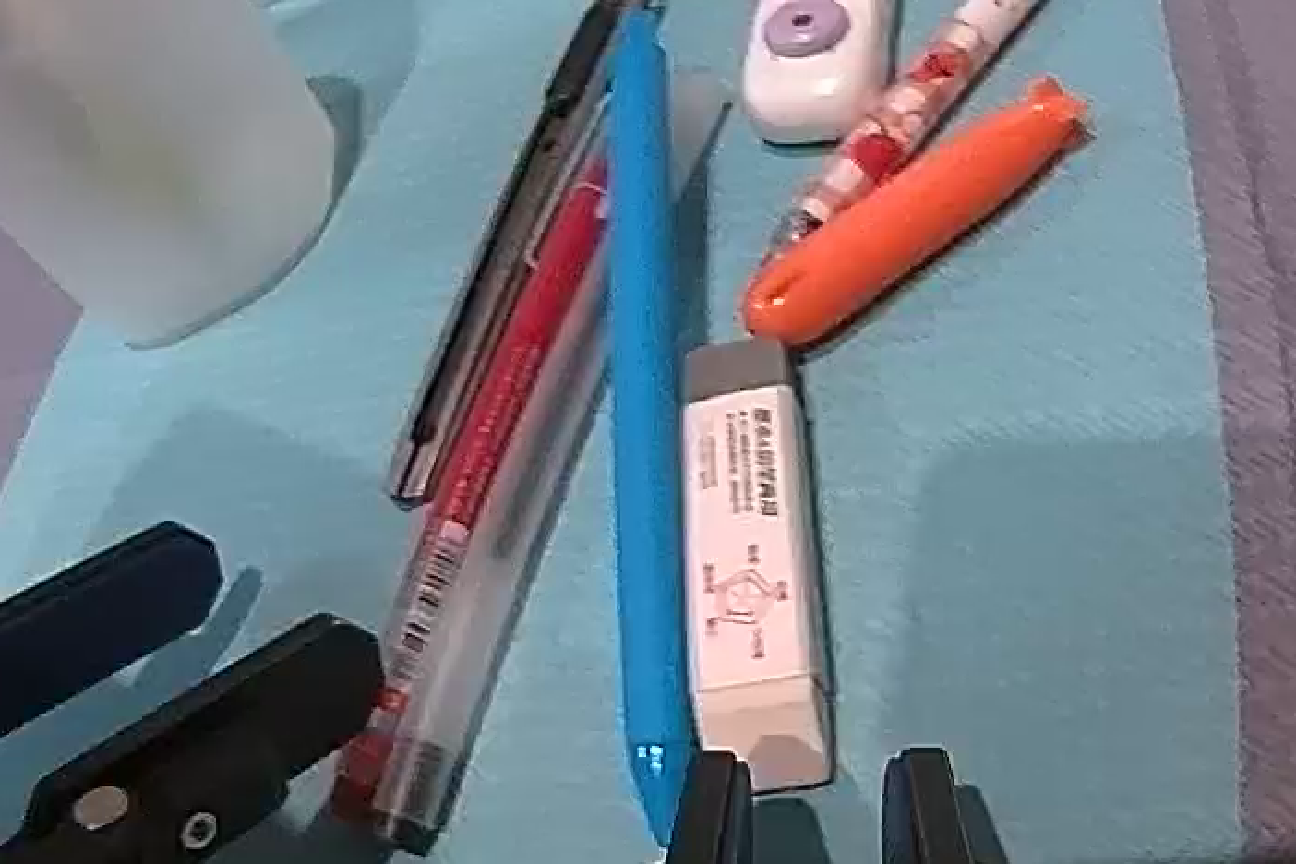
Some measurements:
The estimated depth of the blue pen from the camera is 17.3 centimeters.
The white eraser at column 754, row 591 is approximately 1.7 centimeters in width.
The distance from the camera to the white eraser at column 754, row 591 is 14.5 centimeters.
